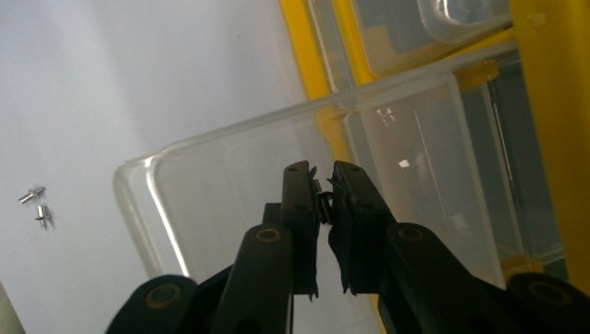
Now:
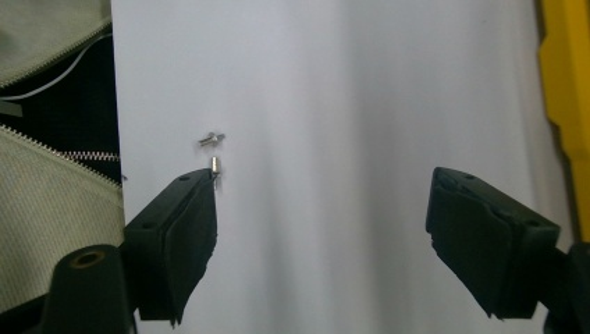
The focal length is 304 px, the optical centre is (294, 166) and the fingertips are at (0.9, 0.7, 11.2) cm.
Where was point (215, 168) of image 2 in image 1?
[41, 213]
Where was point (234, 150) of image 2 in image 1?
[56, 196]
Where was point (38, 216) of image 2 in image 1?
out of view
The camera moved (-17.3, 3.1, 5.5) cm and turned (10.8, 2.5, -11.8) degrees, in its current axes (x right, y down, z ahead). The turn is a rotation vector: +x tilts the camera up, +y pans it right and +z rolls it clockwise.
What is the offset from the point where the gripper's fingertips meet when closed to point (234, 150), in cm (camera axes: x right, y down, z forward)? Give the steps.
Same point in image 1: (56, 196)
Lens distortion: small
Without the rotation = (56, 196) rotated by (-10.8, -2.5, 11.8) degrees = (21, 203)
Shift in x = 21 - 234 = -213 px
Pixels from centre = 21 - 294 = -273 px
Depth = (focal length × move right - pixels from centre × move ahead) / shift = (304 × (-17.3) - (-273) × 5.5) / (-213) = (-5259.2 - (-1501.5)) / (-213) = -3757.7 / (-213) = 17.6 cm
Right of the camera = (x - centre x) × depth / focal length = (234 - 294) × 17.6 / 304 = -3.5 cm
Down from the camera = (y - centre y) × depth / focal length = (150 - 166) × 17.6 / 304 = -0.9 cm
From the fingertips = (right, down, depth) - fingertips = (-3.5, -0.9, 17.6) - (0.9, 0.7, 11.2) = (-4.4, -1.6, 6.4) cm
Between the fingers? no
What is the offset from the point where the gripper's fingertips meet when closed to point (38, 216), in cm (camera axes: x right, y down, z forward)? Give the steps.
Same point in image 1: out of view, so can't triangulate
Depth by eye ≈ 17.5 cm
Right of the camera ≈ -14.9 cm
Down from the camera ≈ 2.9 cm
From the fingertips = (right, down, depth) - fingertips = (-14.9, 2.9, 17.5) - (0.9, 0.7, 11.2) = (-15.8, 2.2, 6.3) cm
Between the fingers? no
